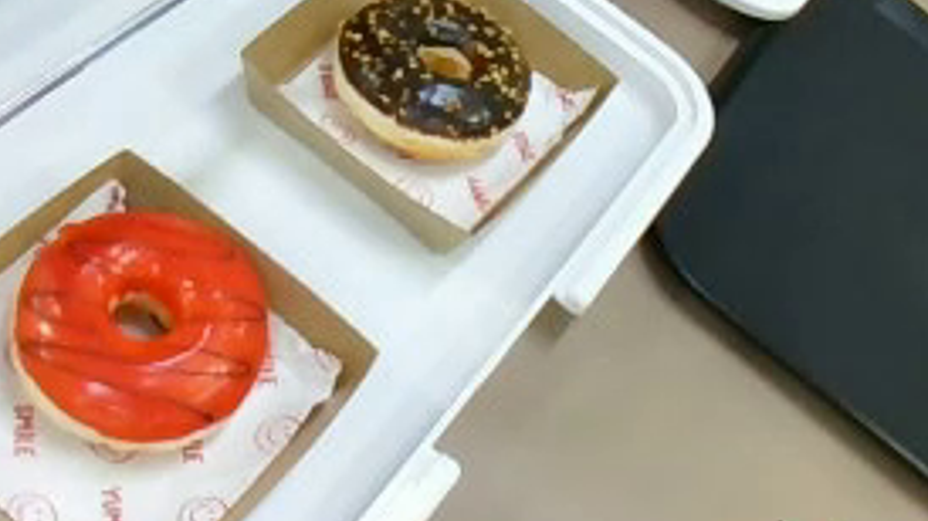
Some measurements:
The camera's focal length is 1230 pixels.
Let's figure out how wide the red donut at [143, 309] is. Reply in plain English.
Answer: Maybe 0.091 m.
